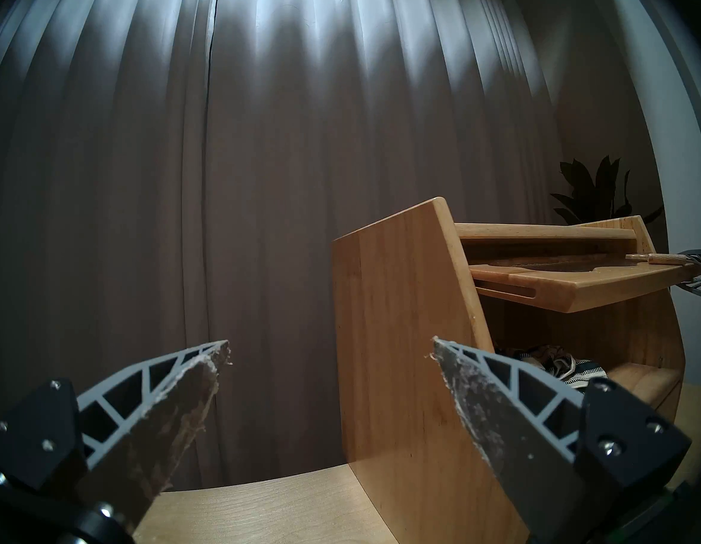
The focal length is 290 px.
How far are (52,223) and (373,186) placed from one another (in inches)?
45.01

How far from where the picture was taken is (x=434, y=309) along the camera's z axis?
23.6cm

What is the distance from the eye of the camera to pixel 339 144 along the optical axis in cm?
112.3

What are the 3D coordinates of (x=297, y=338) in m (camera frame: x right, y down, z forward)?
(-0.179, 0.227, 0.975)

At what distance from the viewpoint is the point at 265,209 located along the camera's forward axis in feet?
3.229

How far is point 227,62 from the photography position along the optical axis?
97.3 centimetres

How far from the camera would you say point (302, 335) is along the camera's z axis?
3.220ft

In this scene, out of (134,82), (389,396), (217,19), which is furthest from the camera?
(217,19)

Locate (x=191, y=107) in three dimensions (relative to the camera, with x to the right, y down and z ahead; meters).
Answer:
(-0.552, -0.574, 0.904)

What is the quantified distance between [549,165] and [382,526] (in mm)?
1821

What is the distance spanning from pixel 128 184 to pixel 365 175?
842 mm

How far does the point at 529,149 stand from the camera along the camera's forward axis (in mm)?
1433

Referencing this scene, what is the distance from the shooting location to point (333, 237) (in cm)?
107.5

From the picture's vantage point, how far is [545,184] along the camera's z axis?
4.770 feet

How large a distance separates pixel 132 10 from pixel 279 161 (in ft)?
3.062

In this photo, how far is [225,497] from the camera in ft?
1.250

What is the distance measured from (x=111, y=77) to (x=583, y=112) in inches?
92.21

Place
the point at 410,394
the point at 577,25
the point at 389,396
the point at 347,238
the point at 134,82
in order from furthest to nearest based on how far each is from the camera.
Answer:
the point at 577,25 > the point at 134,82 > the point at 347,238 > the point at 389,396 > the point at 410,394

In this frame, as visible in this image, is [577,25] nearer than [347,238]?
No

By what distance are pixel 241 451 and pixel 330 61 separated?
5.016ft

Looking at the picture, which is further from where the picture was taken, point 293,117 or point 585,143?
point 585,143

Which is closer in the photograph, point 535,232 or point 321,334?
point 535,232

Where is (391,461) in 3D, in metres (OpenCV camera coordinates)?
(0.048, 0.216, 0.316)
